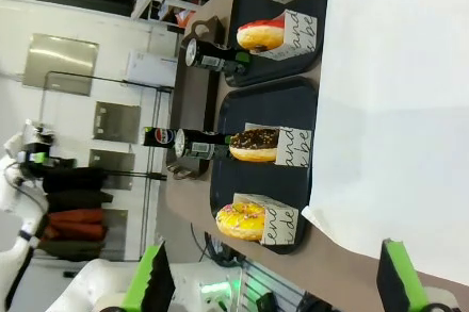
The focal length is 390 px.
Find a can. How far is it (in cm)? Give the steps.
Position in the image: (204, 54)
Edge pixels: (186, 50), (249, 65)
Size in pixels = sqrt((249 - 186)^2 + (65 - 50)^2) = 65 px
True size: about 12.1 cm
Distance from the camera = focal length * true size / size in pixels = 390 * 12.1 / 65 = 72.6 cm
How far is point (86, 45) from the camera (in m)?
3.67
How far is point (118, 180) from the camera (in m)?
3.82
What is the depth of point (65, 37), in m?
3.56
